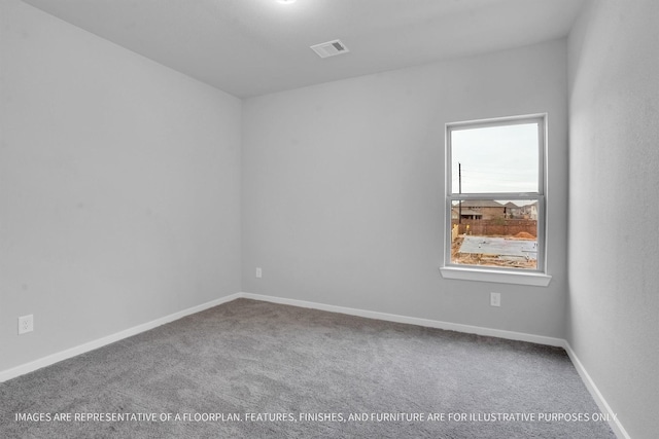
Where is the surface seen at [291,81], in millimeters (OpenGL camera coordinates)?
(-420, 1540, -3736)

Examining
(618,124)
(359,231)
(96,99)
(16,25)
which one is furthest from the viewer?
(359,231)

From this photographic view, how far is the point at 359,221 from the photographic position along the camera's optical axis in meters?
3.62

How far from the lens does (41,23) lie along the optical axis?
239 centimetres

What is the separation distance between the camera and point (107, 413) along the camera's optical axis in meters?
1.86

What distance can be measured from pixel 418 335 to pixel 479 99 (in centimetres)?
224

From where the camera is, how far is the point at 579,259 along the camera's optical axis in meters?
2.43

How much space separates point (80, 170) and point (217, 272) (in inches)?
71.7

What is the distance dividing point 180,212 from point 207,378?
188cm

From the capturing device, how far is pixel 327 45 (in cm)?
289

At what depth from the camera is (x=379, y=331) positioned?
10.3ft

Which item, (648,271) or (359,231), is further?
(359,231)

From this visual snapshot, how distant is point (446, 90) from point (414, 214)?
1217 millimetres

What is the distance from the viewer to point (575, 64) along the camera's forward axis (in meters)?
2.53

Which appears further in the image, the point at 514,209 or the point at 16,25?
the point at 514,209

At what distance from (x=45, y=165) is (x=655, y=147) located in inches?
140

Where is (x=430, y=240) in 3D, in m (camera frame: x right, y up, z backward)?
(0.99, -0.20, -3.27)

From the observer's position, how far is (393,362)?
2.52m

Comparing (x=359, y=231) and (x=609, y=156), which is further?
(x=359, y=231)

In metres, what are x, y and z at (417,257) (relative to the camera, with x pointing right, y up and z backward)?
(0.88, -0.38, -3.34)

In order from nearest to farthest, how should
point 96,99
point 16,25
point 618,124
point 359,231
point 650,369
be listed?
point 650,369 < point 618,124 < point 16,25 < point 96,99 < point 359,231

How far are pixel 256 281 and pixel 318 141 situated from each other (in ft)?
6.29

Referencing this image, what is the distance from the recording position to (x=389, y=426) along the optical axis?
177 centimetres
